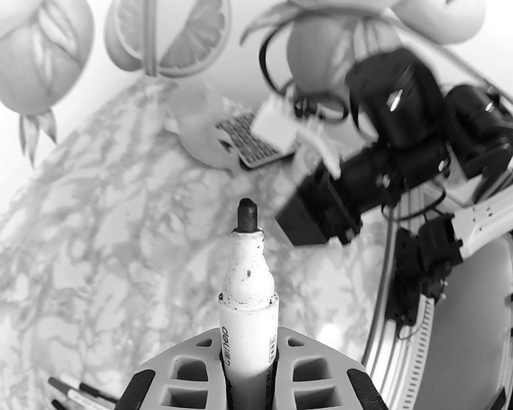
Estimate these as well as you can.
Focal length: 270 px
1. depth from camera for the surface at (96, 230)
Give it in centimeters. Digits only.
38.2
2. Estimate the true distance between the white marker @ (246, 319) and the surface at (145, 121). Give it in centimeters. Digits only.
57.3
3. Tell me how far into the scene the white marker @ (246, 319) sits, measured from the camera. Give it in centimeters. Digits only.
5.9
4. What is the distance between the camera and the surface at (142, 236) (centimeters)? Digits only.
39.3
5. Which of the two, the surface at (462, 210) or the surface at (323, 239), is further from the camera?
surface at (462, 210)
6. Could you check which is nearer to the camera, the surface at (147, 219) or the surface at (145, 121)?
surface at (147, 219)
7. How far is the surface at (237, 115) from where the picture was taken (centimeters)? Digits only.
59.5
